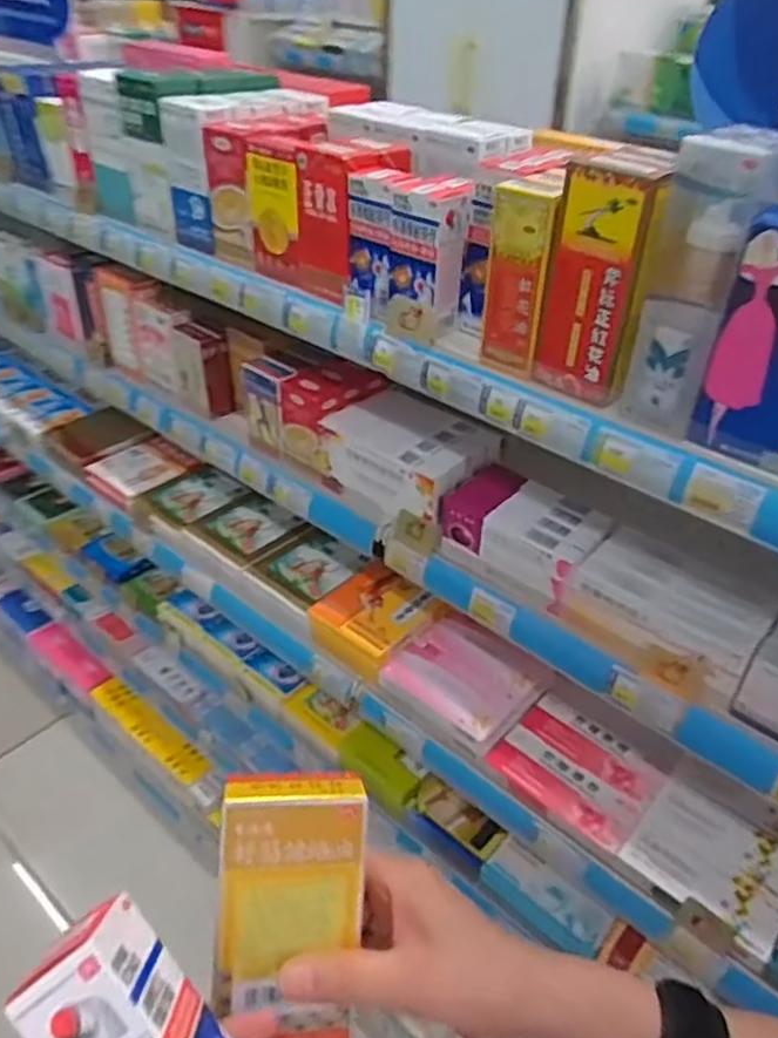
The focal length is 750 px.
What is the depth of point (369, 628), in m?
0.900
